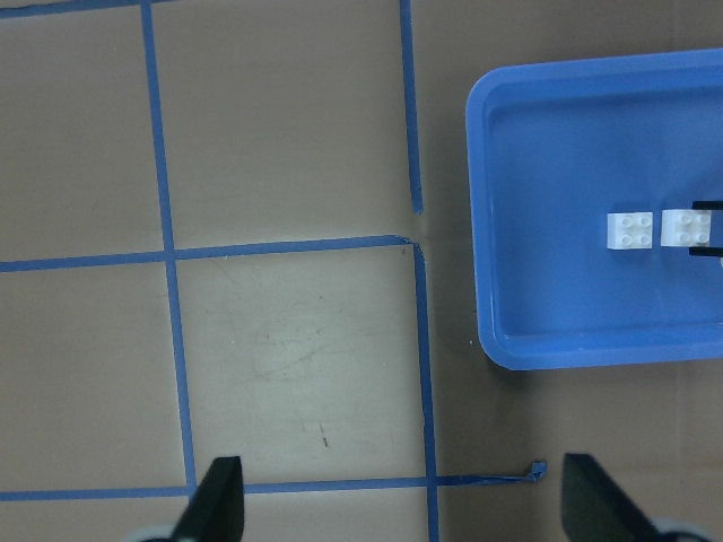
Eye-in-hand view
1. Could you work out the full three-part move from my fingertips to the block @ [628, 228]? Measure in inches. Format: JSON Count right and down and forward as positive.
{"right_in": 8.8, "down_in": -2.5, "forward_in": 12.3}
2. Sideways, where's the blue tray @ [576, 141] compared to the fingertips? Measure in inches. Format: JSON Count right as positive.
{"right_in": 7.2}
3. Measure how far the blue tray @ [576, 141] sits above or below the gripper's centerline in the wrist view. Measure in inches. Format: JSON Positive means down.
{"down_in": -5.7}
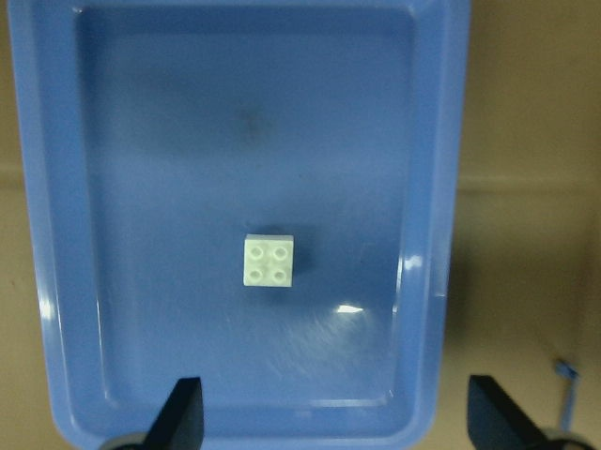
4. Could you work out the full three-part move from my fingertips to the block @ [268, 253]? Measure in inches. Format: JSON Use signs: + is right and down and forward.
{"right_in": -1.4, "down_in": -1.0, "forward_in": 5.4}
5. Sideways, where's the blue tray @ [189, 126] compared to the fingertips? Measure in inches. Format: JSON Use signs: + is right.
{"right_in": -3.5}
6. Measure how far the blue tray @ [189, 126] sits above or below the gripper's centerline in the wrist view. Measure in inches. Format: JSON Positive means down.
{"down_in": -4.4}
